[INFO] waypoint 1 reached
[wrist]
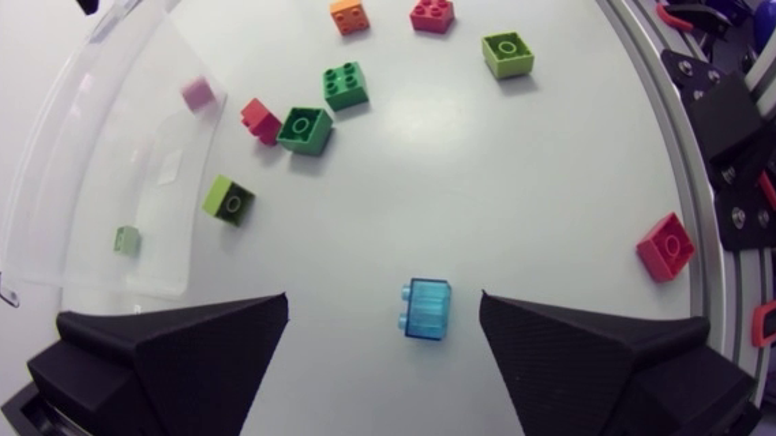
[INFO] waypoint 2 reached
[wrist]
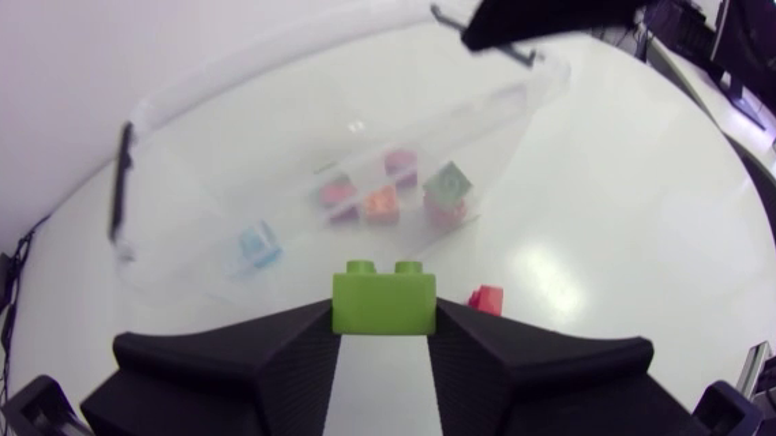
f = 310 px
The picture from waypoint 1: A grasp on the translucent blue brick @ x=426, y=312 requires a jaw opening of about 22 mm.
